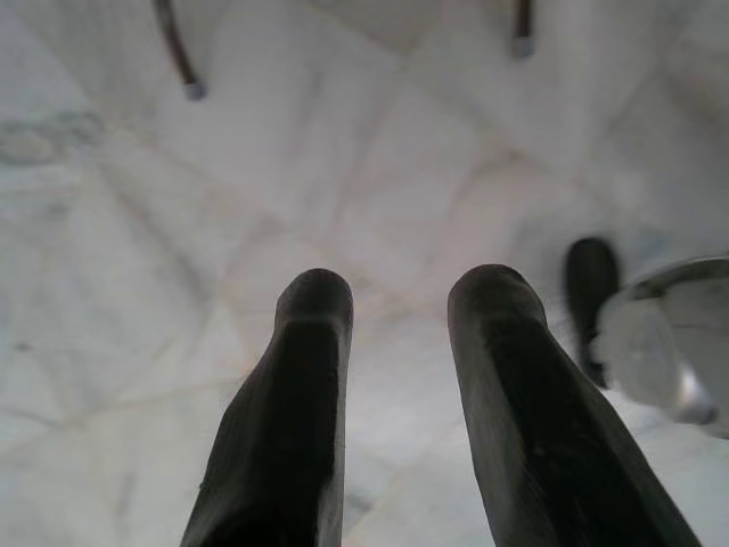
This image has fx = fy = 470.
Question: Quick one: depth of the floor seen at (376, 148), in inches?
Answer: In camera coordinates, the floor seen at (376, 148) has a depth of 24.7 in.

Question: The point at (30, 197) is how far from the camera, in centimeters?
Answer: The point at (30, 197) has a depth from the camera of 80.2 cm.

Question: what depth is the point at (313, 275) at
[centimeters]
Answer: The point at (313, 275) lies at roughly 9.9 cm from the camera.

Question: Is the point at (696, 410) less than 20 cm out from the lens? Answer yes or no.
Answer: no

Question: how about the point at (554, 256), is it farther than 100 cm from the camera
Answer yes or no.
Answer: no

